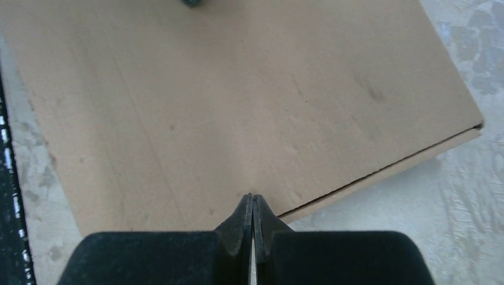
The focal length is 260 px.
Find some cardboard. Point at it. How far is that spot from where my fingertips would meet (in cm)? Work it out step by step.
Where the fingertips would meet: at (253, 191), depth ≈ 14.8 cm
Cardboard: at (208, 89), depth ≈ 16.2 cm
Ahead = object depth - fingertip depth = 16.2 - 14.8 = 1.4 cm
Right of the fingertips ≈ -2.8 cm
Down from the fingertips ≈ -6.2 cm
Distance = sqrt(ahead^2 + right^2 + down^2) = sqrt(1.4^2 + (-2.8)^2 + (-6.2)^2) = 6.9 cm
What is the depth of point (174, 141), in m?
0.16
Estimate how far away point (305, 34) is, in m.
0.16
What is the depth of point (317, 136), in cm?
15.1
